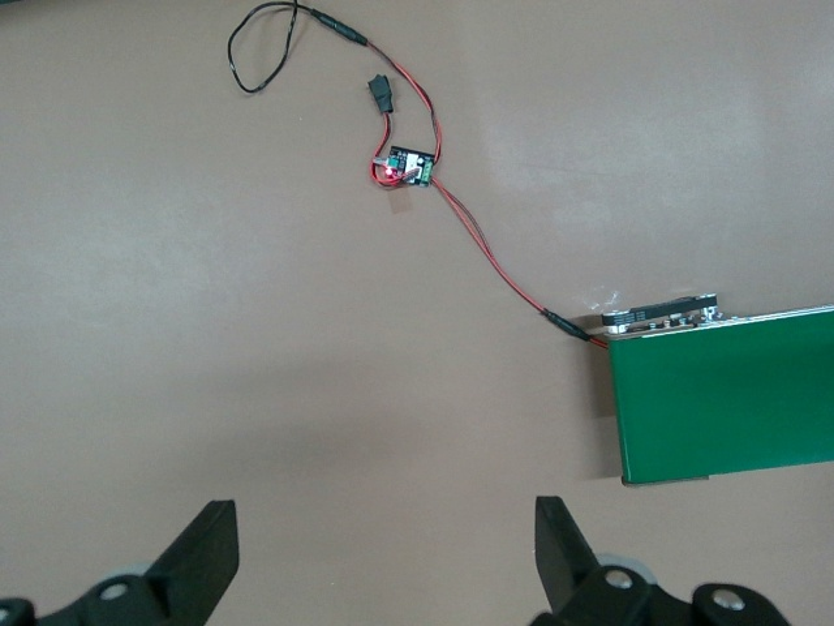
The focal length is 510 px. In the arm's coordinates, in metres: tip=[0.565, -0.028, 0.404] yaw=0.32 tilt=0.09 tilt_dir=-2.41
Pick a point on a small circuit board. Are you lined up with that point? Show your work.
Small circuit board: pixel (409, 163)
Going straight down, the gripper lands at: (442, 328)
Offset right in the picture ≈ -0.033 m
Offset up in the picture ≈ 0.181 m
Picture right, in the arm's axes = (cos(yaw), sin(yaw)) = (cos(0.32), sin(0.32)) = (0.949, 0.315)
Picture up, in the arm's axes = (-sin(yaw), cos(yaw)) = (-0.315, 0.949)
Move = offset right × picture right + offset up × picture up = -0.033 × (0.949, 0.315) + 0.181 × (-0.315, 0.949) = (-0.088, 0.161) m
Goal = tip + move = (0.565, -0.028) + (-0.088, 0.161) = (0.477, 0.133) m
Distance to move = √((-0.088)² + 0.161²) = 0.183 m
Lined up (within 0.02 m)? 0.183 ≥ 0.02, so no
